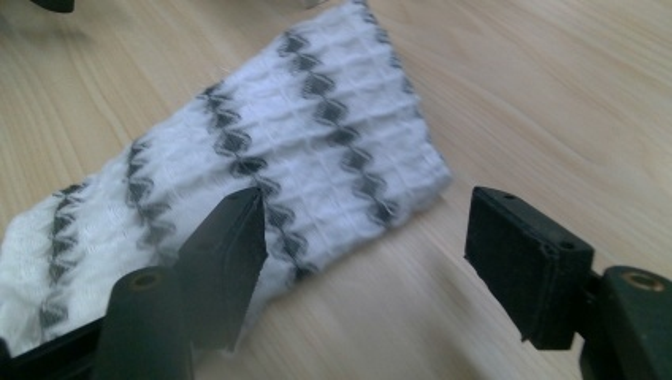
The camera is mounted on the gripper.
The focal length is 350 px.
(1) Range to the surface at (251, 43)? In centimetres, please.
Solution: 18.9 centimetres
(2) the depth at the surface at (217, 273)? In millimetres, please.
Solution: 66 millimetres
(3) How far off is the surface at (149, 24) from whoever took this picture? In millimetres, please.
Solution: 205 millimetres
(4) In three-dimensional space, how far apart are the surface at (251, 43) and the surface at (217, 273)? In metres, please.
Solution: 0.158 metres
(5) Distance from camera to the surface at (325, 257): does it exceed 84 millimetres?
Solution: Yep
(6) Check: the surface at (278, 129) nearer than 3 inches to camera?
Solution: Nope
